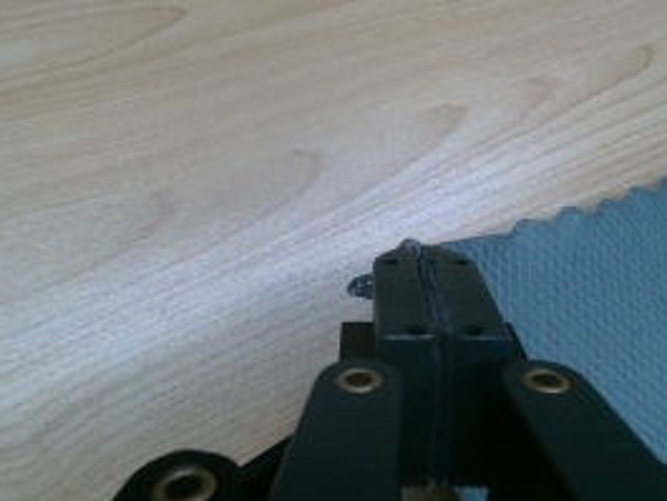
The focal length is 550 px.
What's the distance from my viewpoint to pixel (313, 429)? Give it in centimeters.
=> 6 centimeters.
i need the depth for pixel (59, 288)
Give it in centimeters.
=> 14 centimeters.
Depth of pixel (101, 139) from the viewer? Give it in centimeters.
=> 15 centimeters.
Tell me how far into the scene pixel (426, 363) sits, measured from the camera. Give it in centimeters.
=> 8 centimeters.
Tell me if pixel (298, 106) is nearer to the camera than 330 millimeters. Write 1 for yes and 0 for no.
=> 1
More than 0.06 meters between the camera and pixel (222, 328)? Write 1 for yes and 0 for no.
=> 1
